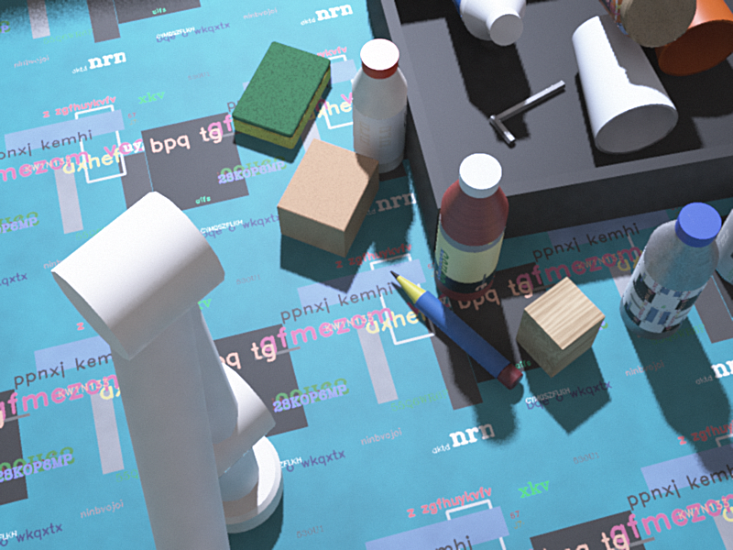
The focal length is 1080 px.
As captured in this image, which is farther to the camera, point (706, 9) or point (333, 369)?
point (706, 9)

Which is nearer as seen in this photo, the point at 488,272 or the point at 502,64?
the point at 488,272

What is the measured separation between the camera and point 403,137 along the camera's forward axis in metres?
0.951

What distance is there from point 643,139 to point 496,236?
23.3cm

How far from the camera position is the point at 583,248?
940mm

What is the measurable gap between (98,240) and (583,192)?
0.486 metres

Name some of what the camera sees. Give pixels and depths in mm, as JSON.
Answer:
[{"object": "bottle", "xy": [672, 273], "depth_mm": 804}, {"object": "box", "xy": [328, 197], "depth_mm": 909}]

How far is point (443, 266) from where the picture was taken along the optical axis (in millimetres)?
880

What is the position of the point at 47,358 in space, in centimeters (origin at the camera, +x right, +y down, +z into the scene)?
(-26.5, 7.0, 89.5)

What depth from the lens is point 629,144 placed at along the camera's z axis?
3.219 feet

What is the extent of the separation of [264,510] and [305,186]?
0.274 metres

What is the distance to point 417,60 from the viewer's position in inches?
40.56

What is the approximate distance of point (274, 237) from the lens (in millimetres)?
946

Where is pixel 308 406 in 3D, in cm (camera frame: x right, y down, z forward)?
(-4.7, 10.7, 87.5)

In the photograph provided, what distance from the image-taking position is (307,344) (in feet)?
2.952

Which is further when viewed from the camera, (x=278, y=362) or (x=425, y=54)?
(x=425, y=54)

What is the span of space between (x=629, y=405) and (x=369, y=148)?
31.0 cm

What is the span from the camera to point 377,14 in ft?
3.304
